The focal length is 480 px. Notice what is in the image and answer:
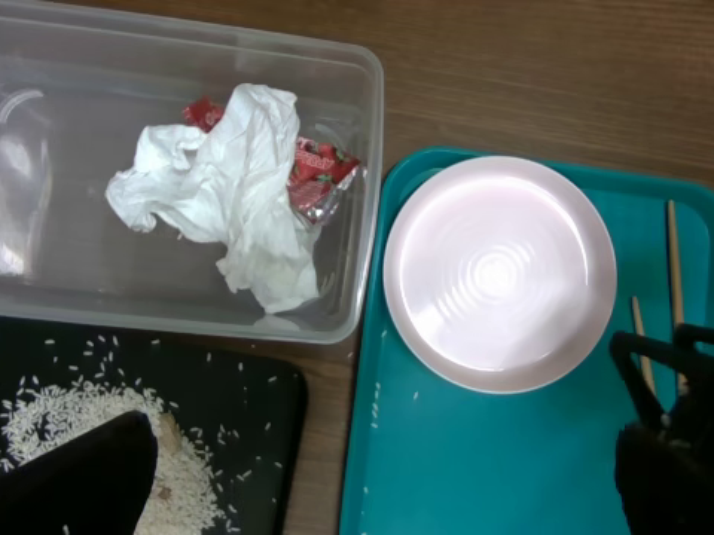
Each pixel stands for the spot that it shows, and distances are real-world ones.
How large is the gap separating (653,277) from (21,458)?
0.524m

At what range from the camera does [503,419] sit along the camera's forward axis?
0.383 m

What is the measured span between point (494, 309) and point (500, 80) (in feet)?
0.642

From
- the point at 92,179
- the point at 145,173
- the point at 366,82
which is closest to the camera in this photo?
the point at 366,82

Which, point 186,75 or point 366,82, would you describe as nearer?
point 366,82

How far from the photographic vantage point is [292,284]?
1.183 feet

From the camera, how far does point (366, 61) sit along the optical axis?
302 millimetres

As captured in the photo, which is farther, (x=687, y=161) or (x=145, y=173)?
(x=687, y=161)

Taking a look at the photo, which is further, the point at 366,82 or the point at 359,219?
the point at 359,219

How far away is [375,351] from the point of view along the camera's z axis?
1.266 feet

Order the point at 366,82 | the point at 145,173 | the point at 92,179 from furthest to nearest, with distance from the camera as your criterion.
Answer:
1. the point at 92,179
2. the point at 145,173
3. the point at 366,82

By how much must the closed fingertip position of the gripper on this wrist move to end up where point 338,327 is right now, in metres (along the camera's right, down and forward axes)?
(-0.019, 0.013, 0.285)

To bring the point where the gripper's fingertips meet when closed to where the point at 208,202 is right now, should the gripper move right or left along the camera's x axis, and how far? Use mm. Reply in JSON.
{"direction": "left", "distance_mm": 112}

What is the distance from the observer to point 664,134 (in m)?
0.405

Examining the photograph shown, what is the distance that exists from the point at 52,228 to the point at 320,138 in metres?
0.222

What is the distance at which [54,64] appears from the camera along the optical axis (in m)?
0.386

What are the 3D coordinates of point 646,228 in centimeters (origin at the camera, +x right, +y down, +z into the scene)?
(24.8, -3.4, 39.7)

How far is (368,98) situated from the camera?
307 millimetres

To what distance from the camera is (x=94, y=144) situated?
0.399m

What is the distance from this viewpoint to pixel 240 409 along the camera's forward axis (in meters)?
0.382

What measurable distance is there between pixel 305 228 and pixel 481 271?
14.5 centimetres

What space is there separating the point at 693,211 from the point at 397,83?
27.8 centimetres

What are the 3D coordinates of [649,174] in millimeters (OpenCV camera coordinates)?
(254, -81, 402)

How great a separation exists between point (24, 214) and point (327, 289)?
245 millimetres

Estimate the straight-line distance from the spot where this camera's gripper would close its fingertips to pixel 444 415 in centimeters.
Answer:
30.8

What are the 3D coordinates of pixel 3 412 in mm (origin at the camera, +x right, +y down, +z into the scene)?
(-267, 110, 380)

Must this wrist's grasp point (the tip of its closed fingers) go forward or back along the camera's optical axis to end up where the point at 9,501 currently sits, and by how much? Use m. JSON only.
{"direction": "back", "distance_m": 0.032}
